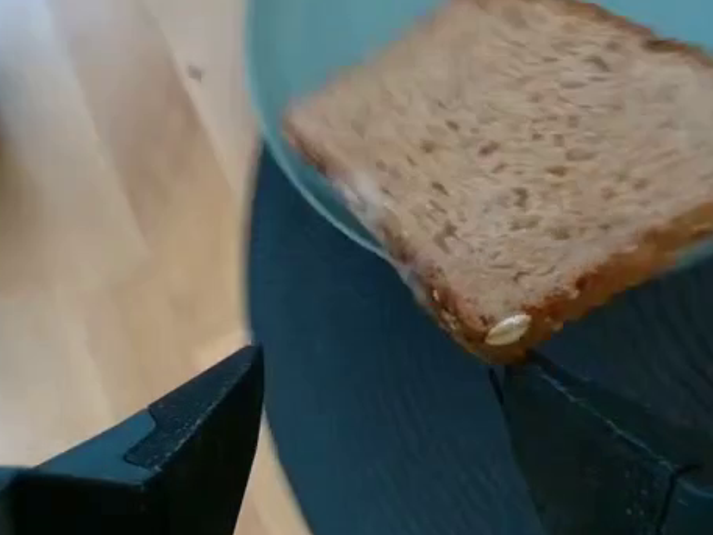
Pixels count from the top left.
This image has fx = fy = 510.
Which of the two, the point at (230,155) or the point at (595,322), is further from the camera?
The point at (230,155)

Can you tell me whether the point at (283,209) or the toast slice at pixel (545,147) is closer to the camera?
The toast slice at pixel (545,147)

Tell me which of the point at (596,445) and the point at (535,128) sits nearer to the lens.
The point at (596,445)

